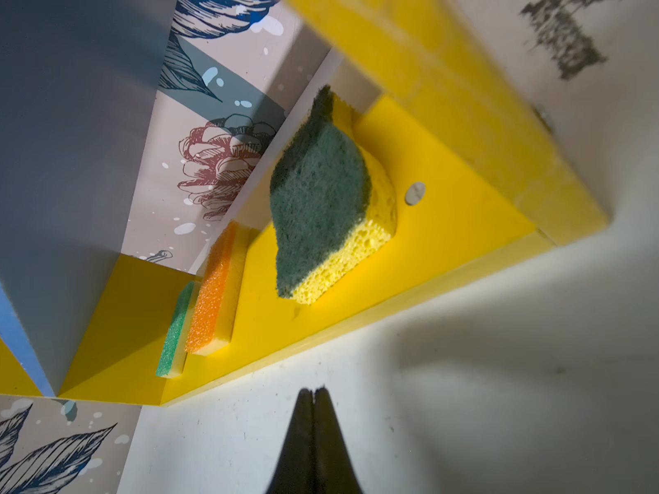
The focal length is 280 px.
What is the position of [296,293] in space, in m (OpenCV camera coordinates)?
(-0.017, 0.022, 0.138)

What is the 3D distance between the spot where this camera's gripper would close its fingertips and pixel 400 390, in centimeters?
3.4

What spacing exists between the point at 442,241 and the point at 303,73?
1.129 ft

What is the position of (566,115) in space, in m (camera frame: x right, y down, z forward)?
(0.072, -0.038, 0.088)

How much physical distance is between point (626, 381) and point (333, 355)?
0.10m

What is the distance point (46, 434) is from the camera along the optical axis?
1.790ft

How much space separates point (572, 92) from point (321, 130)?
10.2 centimetres

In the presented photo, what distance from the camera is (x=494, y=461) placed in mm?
77

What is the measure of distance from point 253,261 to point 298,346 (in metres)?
0.11

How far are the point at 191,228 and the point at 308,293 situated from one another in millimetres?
559

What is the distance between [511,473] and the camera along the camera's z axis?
0.07 m

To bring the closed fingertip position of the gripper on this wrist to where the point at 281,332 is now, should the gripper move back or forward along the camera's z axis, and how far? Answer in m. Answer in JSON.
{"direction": "forward", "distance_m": 0.071}

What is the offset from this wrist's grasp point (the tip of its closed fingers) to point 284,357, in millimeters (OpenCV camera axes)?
(-23, 16, 81)

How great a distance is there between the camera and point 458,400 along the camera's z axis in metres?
0.09

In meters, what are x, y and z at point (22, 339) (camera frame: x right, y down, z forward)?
(-0.192, 0.054, 0.163)

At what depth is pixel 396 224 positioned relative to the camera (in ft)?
0.38

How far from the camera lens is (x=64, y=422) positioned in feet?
1.85

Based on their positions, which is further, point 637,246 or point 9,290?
point 9,290

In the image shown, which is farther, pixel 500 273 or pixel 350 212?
pixel 350 212

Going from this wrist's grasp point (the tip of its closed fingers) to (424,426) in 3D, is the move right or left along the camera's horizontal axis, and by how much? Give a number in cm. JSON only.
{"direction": "right", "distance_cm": 3.7}

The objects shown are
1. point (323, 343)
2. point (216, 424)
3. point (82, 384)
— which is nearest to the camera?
point (323, 343)

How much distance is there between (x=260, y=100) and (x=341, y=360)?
36.7 cm

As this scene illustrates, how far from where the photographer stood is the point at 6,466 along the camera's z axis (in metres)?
0.50

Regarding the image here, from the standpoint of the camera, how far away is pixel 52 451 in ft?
1.78

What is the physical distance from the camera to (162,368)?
0.34 metres

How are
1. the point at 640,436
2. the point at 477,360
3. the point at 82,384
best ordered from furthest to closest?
1. the point at 82,384
2. the point at 477,360
3. the point at 640,436
